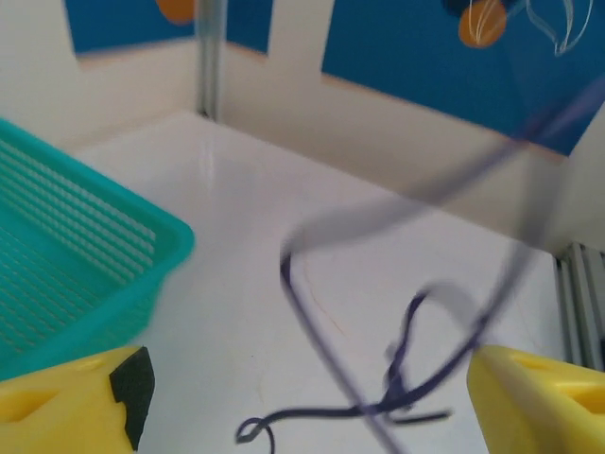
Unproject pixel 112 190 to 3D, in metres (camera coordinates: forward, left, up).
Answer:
(0.328, 0.168, 0.032)

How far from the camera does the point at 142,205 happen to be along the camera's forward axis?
0.318 metres

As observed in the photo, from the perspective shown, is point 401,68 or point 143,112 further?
point 143,112

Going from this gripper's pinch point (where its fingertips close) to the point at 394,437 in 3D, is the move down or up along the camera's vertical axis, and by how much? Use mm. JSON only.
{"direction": "down", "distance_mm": 139}

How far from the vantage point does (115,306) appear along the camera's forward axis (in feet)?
0.780

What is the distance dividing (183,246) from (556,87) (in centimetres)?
54.0

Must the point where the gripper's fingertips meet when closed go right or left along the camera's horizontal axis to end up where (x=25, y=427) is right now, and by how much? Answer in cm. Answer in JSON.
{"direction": "left", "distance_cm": 4.6}

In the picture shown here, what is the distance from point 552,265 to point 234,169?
0.497m

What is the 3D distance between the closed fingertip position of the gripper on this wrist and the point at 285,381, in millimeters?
254

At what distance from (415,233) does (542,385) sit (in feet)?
1.591

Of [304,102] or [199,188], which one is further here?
[304,102]

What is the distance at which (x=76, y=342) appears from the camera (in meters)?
0.215

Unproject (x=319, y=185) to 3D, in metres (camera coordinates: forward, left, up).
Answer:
(0.598, -0.026, 0.065)

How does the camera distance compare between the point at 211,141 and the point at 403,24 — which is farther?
the point at 211,141

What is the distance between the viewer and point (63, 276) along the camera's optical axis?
0.367m

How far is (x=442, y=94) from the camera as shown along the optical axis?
582mm

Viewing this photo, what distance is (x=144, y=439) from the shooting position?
0.889ft

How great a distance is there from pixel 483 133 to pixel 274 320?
44.5 cm

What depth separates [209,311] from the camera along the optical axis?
0.369m

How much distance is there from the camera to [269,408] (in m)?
0.305

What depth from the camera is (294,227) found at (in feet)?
1.646

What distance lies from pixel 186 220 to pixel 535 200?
21.17 inches

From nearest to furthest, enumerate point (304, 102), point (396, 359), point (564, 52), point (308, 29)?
point (396, 359) → point (564, 52) → point (308, 29) → point (304, 102)

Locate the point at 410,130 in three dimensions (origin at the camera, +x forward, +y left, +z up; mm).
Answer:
(633, -184, 163)

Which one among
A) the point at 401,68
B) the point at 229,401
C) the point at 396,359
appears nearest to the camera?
the point at 229,401

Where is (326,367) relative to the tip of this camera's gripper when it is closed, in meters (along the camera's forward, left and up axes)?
(0.250, -0.020, -0.096)

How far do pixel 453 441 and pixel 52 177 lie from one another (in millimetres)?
441
